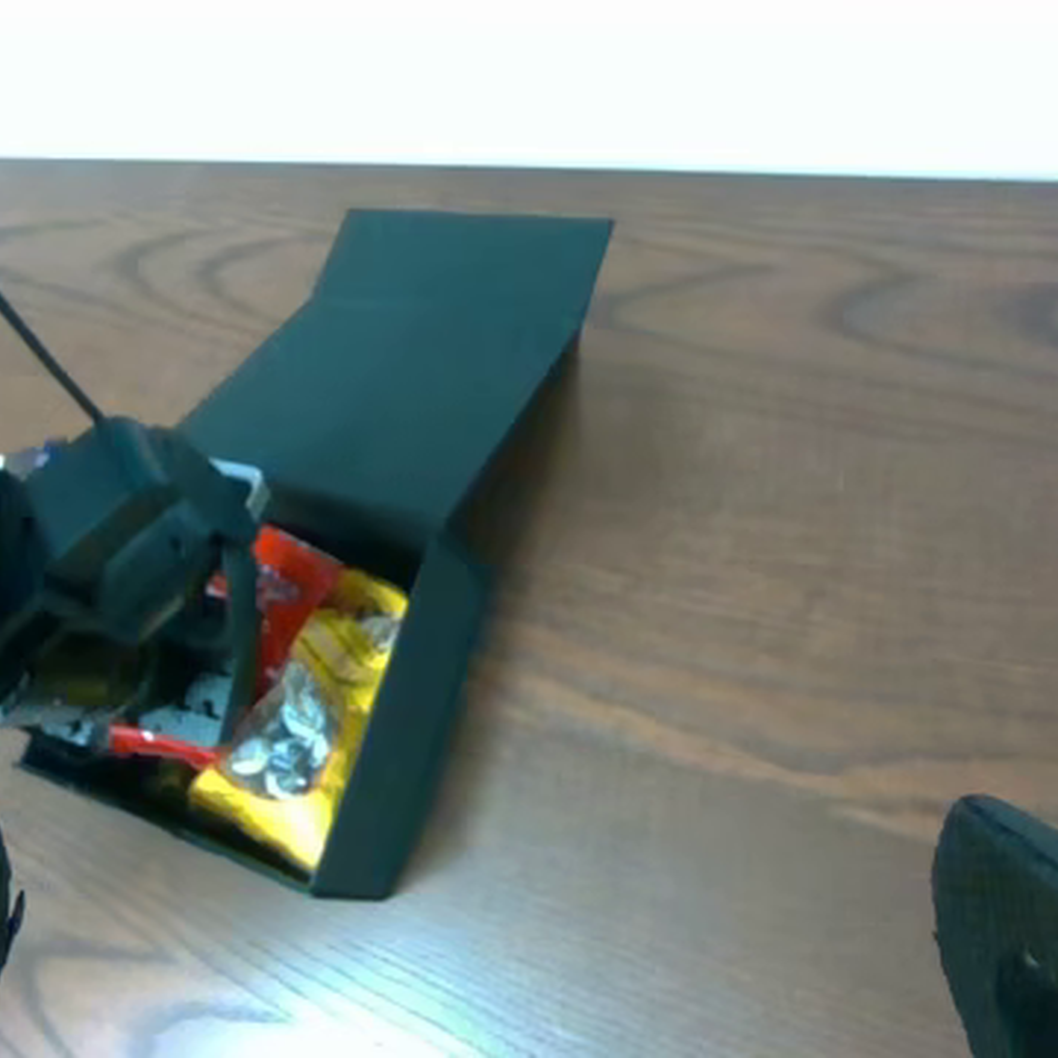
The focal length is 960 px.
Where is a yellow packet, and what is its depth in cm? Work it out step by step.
Location: (274, 780)
Edges: (250, 832), (388, 586)
Apparent span = sqrt((388 - 250)**2 + (832 - 586)**2) = 282 px
True span ~ 13.9 cm
Depth = focal length * true span / apparent span = 960 * 13.9 / 282 = 47.3 cm
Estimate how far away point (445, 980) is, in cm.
46.7
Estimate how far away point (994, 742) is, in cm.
42.1
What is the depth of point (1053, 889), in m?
0.077
